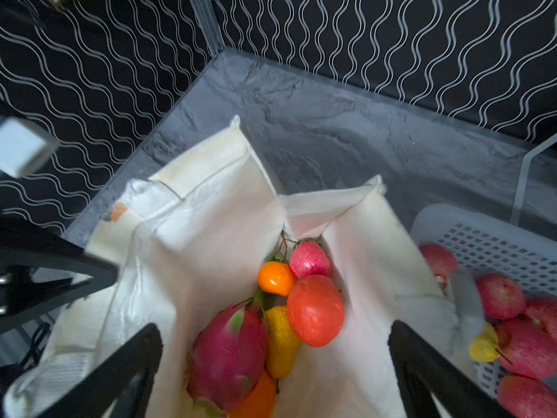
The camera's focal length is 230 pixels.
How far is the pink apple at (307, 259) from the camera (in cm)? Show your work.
Physical span: about 5.9 cm
Edges: (289, 260), (328, 258)
Apparent span = sqrt((328 - 289)^2 + (260 - 258)^2) = 39 px
Distance = focal length * physical span / apparent span = 230 * 5.9 / 39 = 34.8 cm
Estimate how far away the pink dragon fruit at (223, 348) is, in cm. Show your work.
Physical span: about 8.1 cm
Edges: (197, 339), (263, 363)
Apparent span = sqrt((263 - 197)^2 + (363 - 339)^2) = 70 px
Distance = focal length * physical span / apparent span = 230 * 8.1 / 70 = 26.6 cm
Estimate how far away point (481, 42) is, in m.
0.391
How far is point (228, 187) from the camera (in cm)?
22.3
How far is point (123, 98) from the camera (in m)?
0.556
